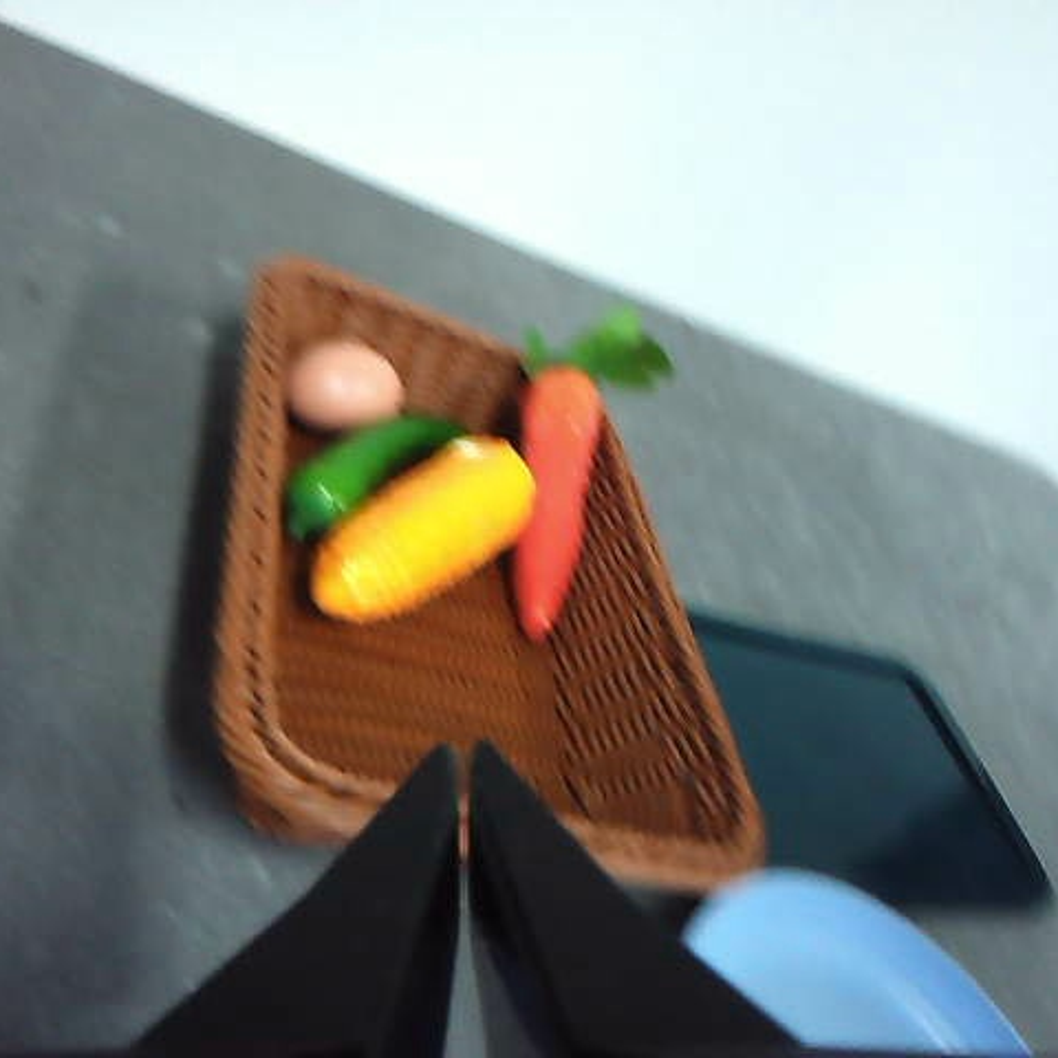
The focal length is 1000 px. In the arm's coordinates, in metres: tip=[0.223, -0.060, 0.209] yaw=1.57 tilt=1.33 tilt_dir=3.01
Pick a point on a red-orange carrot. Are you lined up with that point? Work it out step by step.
Red-orange carrot: at (556, 497)
Spot straight below the gripper: below the image
Error right in the image ≈ 0.113 m
Error up in the image ≈ 0.306 m
Image right, in the arm's axes = (cos(yaw), sin(yaw)) = (cos(1.57), sin(1.57)) = (0.001, 1.000)
Image up, in the arm's axes = (-sin(yaw), cos(yaw)) = (-1.000, 0.001)
Move = error right × image right + error up × image up = 0.113 × (0.001, 1.000) + 0.306 × (-1.000, 0.001) = (-0.306, 0.113) m
Goal = tip + move = (0.223, -0.060) + (-0.306, 0.113) = (-0.083, 0.053) m
Length of the move = √((-0.306)² + 0.113²) = 0.326 m
Lined up (within 0.02 m)? 0.326 ≥ 0.02, so no
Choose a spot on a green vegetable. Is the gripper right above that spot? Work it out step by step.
Green vegetable: at (358, 468)
Spot straight below the gripper: below the image
Error right in the image ≈ 0.019 m
Error up in the image ≈ 0.278 m
Image right, in the arm's axes = (cos(yaw), sin(yaw)) = (cos(1.57), sin(1.57)) = (0.001, 1.000)
Image up, in the arm's axes = (-sin(yaw), cos(yaw)) = (-1.000, 0.001)
Move = error right × image right + error up × image up = 0.019 × (0.001, 1.000) + 0.278 × (-1.000, 0.001) = (-0.278, 0.019) m
Goal = tip + move = (0.223, -0.060) + (-0.278, 0.019) = (-0.055, -0.041) m
Length of the move = √((-0.278)² + 0.019²) = 0.279 m
Lined up (within 0.02 m)? 0.279 ≥ 0.02, so no
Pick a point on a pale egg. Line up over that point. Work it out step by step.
Pale egg: at (342, 386)
Spot straight below the gripper: below the image
Error right in the image ≈ 0.004 m
Error up in the image ≈ 0.326 m
Image right, in the arm's axes = (cos(yaw), sin(yaw)) = (cos(1.57), sin(1.57)) = (0.001, 1.000)
Image up, in the arm's axes = (-sin(yaw), cos(yaw)) = (-1.000, 0.001)
Move = error right × image right + error up × image up = 0.004 × (0.001, 1.000) + 0.326 × (-1.000, 0.001) = (-0.326, 0.004) m
Goal = tip + move = (0.223, -0.060) + (-0.326, 0.004) = (-0.103, -0.056) m
Length of the move = √((-0.326)² + 0.004²) = 0.326 m
Lined up already (within 0.02 m)? 0.326 ≥ 0.02, so no
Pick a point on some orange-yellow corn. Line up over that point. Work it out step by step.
Orange-yellow corn: at (422, 523)
Spot straight below the gripper: below the image
Error right in the image ≈ 0.046 m
Error up in the image ≈ 0.241 m
Image right, in the arm's axes = (cos(yaw), sin(yaw)) = (cos(1.57), sin(1.57)) = (0.001, 1.000)
Image up, in the arm's axes = (-sin(yaw), cos(yaw)) = (-1.000, 0.001)
Move = error right × image right + error up × image up = 0.046 × (0.001, 1.000) + 0.241 × (-1.000, 0.001) = (-0.241, 0.046) m
Goal = tip + move = (0.223, -0.060) + (-0.241, 0.046) = (-0.018, -0.014) m
Length of the move = √((-0.241)² + 0.046²) = 0.245 m
Lined up already (within 0.02 m)? 0.245 ≥ 0.02, so no
